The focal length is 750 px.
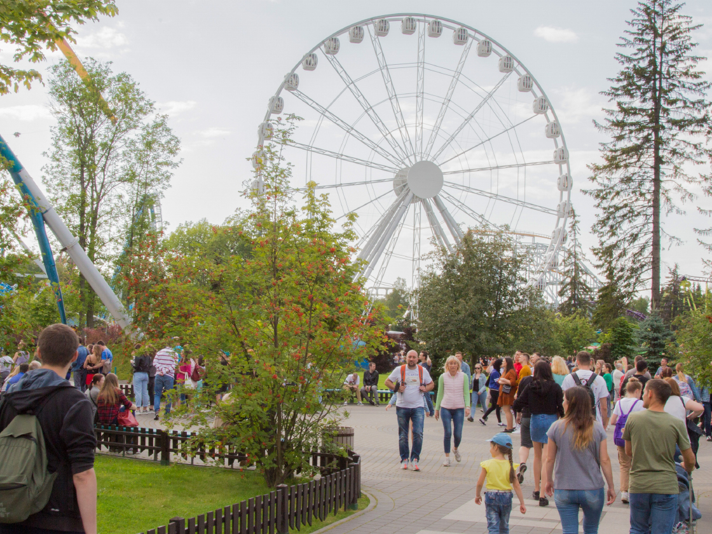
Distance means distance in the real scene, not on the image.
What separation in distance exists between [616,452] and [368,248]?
16591 mm

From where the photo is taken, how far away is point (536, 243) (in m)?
30.0

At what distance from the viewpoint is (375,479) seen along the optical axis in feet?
33.7

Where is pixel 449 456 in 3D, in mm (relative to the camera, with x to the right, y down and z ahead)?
(1467, 2957, 11581)

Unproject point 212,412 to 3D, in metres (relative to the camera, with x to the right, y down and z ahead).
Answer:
(-1.61, 1.64, 8.54)

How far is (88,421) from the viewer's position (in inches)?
133

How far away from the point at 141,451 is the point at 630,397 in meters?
7.06

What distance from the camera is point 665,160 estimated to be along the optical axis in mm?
29070

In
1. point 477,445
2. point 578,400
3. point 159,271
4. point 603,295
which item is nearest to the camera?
point 578,400

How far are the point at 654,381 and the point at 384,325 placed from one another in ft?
13.6

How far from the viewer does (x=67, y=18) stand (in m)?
7.96

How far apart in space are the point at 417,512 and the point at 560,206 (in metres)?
24.9

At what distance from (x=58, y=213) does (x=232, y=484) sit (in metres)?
25.4

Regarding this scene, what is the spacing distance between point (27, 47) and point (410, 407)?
6.51 meters

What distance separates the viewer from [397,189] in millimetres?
28971

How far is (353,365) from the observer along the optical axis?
8.86m

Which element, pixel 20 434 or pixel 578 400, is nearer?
pixel 20 434

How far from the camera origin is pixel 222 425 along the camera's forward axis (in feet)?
28.6

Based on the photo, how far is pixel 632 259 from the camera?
98.4 feet

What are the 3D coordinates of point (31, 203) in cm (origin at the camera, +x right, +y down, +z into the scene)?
(-515, -100, 1216)

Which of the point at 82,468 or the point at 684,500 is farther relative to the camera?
the point at 684,500

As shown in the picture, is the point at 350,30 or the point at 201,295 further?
the point at 350,30

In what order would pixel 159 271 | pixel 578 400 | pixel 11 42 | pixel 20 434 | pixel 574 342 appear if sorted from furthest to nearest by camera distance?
pixel 574 342 > pixel 159 271 > pixel 11 42 > pixel 578 400 > pixel 20 434
